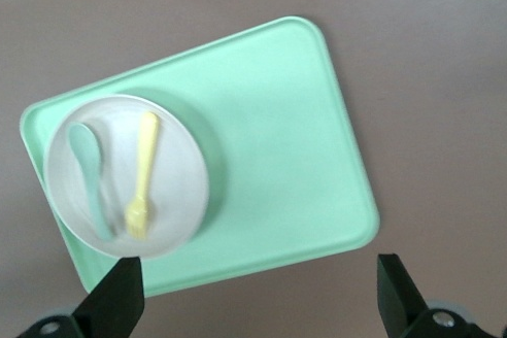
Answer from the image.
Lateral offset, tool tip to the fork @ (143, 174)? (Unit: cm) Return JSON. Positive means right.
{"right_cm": -15.4}
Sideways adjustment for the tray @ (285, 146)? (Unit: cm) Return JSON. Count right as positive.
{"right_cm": 1.2}
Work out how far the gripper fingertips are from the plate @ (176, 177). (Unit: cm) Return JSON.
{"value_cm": 32.3}
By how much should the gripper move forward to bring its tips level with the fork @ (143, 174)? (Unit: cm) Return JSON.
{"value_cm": 30.2}
